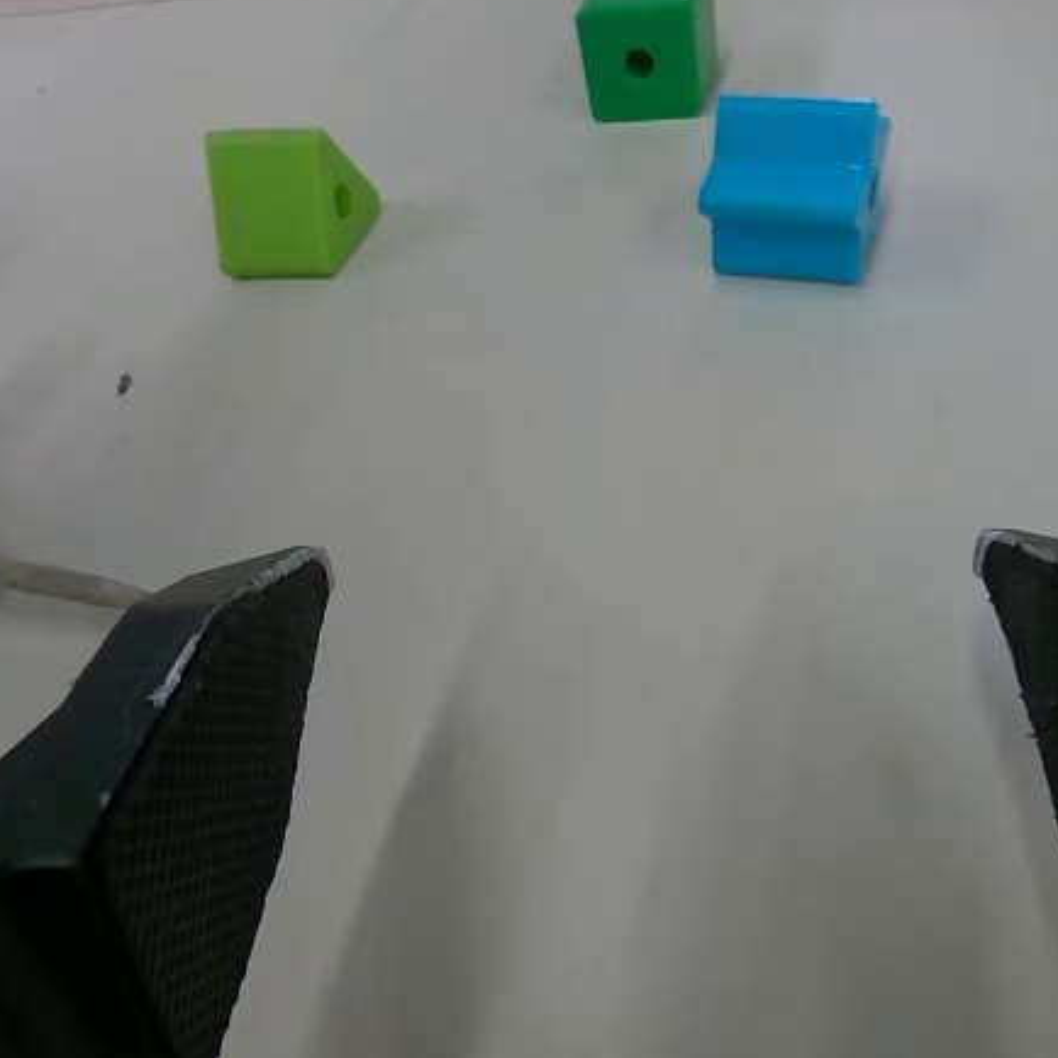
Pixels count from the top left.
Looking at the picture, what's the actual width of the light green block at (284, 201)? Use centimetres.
3.9 cm
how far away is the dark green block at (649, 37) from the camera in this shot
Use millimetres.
228 mm
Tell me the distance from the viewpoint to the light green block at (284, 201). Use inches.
8.5 in
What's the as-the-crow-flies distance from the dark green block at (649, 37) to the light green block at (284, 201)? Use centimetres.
9.5 cm
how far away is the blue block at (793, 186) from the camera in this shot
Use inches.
6.8 in
